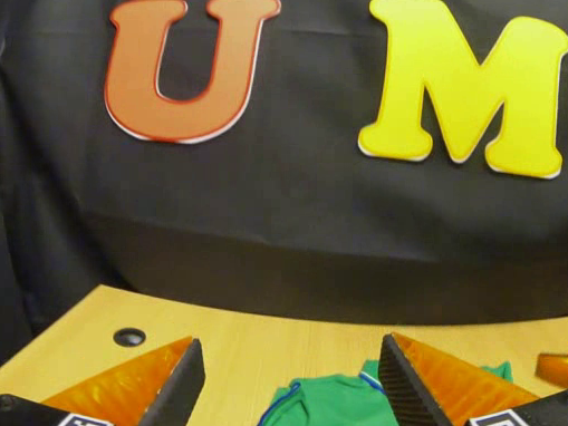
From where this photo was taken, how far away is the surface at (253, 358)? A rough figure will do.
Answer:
~510 mm
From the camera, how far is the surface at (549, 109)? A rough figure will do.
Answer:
~449 mm
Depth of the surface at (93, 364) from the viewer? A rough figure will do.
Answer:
~416 mm
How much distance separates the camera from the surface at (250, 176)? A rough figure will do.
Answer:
~545 mm
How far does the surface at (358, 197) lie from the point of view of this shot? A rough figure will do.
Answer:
~530 mm
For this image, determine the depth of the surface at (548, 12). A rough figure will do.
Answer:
~404 mm
